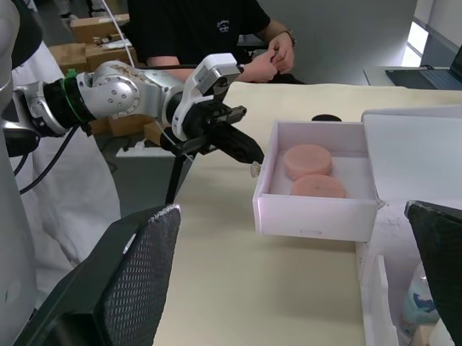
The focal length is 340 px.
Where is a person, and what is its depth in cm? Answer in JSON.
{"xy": [204, 18], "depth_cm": 103.1}
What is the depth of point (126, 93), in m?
0.390
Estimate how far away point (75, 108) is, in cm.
39.1
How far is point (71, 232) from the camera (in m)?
0.934
